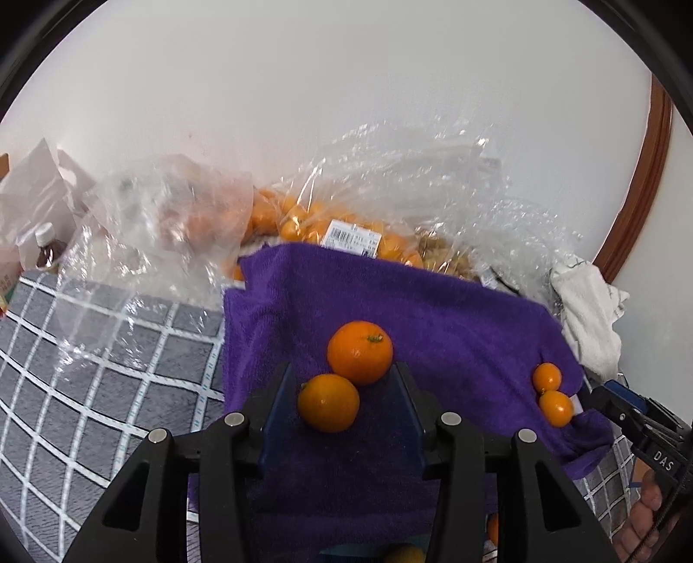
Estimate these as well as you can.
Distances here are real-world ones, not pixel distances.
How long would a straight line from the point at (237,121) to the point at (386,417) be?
My estimate is 14.4 inches.
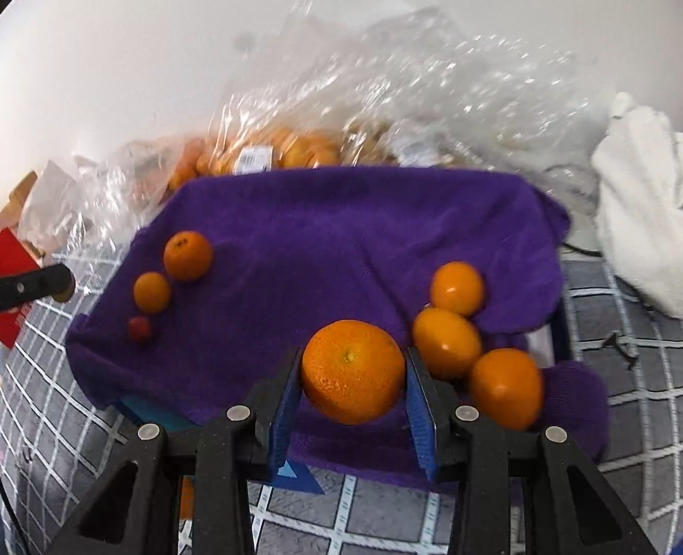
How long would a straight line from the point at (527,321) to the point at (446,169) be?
My estimate is 5.2 inches.
